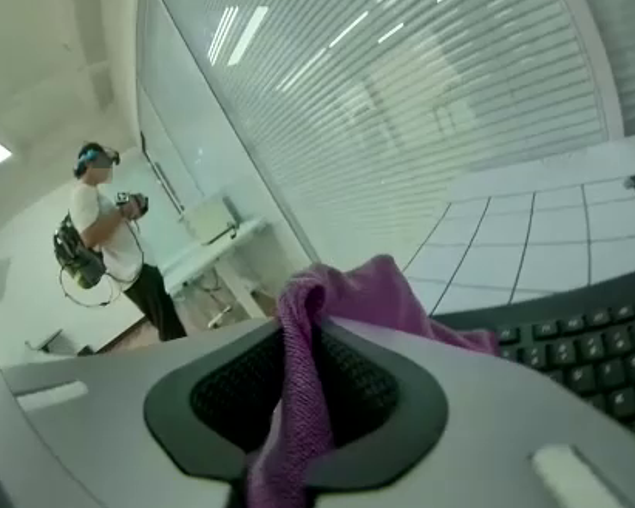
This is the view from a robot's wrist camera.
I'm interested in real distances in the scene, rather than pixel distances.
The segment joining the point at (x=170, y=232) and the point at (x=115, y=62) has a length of 249cm.
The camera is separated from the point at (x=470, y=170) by 45cm.
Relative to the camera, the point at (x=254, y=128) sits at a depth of 84cm.
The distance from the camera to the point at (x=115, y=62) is 140cm.
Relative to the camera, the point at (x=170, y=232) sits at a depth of 326cm.
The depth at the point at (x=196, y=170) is 161cm.
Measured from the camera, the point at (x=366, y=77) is 45cm away.
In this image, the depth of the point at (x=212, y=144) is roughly 114cm.
